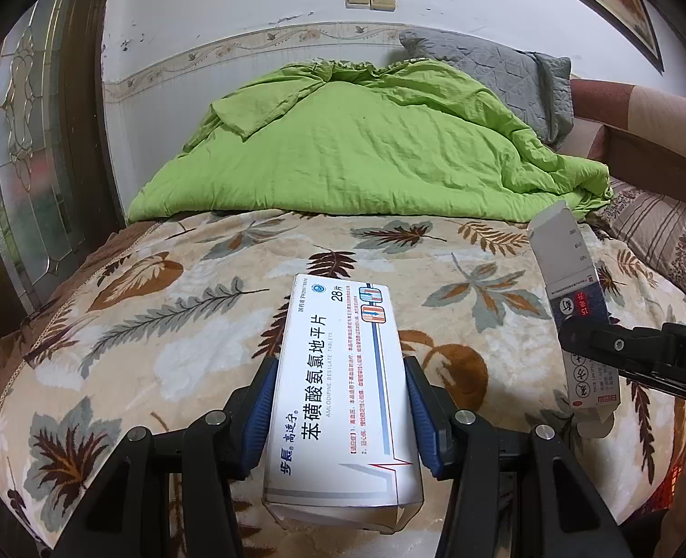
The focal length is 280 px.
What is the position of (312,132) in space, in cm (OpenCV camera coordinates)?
(-6.7, -32.1, 55.4)

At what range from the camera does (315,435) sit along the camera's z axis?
0.081m

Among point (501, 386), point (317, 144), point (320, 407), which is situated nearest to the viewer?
point (320, 407)

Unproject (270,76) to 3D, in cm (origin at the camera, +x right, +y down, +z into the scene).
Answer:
(-20.3, -57.8, 62.6)

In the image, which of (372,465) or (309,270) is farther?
(309,270)

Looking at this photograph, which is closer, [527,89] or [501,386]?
[501,386]

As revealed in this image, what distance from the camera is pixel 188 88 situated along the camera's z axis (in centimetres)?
72.4

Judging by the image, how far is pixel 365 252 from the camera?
0.389 m

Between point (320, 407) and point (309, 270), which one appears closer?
point (320, 407)

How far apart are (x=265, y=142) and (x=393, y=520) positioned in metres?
0.639

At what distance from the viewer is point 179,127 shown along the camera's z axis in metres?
0.798

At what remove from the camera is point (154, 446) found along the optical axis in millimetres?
60

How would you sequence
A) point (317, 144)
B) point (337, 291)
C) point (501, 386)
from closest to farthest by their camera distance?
point (337, 291)
point (501, 386)
point (317, 144)

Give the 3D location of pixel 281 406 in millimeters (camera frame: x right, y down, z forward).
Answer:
(-21, 44, 88)

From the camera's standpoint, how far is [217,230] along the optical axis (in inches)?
18.35

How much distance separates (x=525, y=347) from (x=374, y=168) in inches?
18.13

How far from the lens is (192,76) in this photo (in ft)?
2.298

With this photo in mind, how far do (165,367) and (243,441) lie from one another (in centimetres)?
19.0

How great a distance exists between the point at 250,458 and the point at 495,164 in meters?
0.774

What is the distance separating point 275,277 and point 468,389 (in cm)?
24.3

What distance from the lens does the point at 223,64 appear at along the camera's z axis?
697mm

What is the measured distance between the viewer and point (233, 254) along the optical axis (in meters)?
0.384

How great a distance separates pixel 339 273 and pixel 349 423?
0.879 feet
